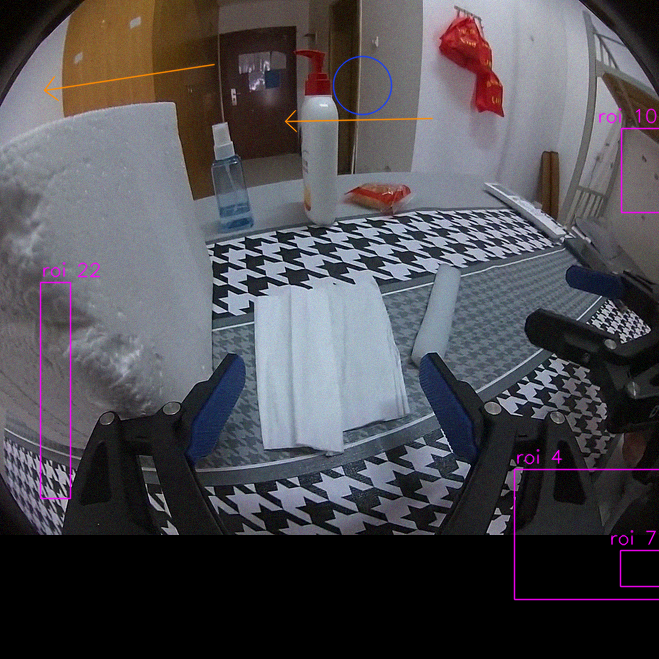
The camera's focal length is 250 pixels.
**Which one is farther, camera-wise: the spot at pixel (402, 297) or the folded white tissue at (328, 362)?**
the spot at pixel (402, 297)

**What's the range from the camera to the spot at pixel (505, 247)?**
263 mm

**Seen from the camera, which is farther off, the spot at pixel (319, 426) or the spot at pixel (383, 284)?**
the spot at pixel (383, 284)

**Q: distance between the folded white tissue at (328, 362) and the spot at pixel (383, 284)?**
91 mm

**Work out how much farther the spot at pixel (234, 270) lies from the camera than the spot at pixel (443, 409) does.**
146 mm

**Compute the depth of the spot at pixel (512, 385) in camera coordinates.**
137 mm

